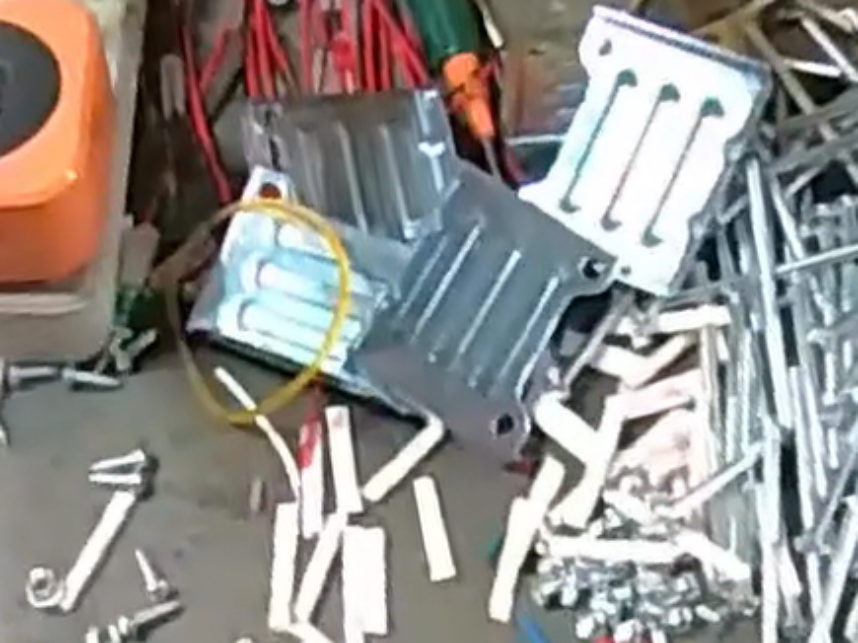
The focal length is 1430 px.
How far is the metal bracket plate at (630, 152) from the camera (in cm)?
35.3
